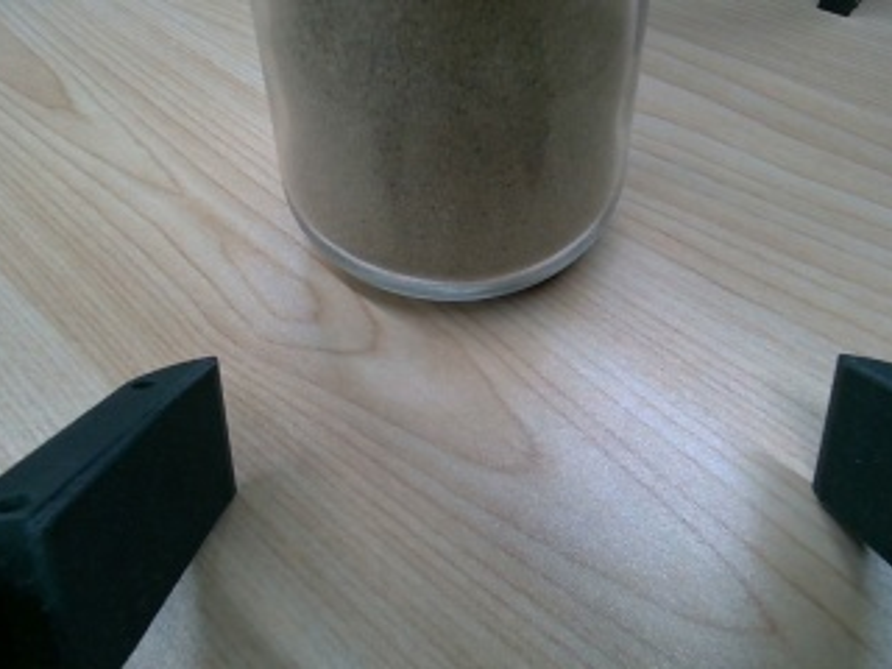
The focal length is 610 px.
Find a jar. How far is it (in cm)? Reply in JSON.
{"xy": [452, 143], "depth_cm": 7.5}
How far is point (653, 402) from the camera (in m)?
0.095
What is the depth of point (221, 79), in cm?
14.8
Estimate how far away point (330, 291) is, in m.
0.107
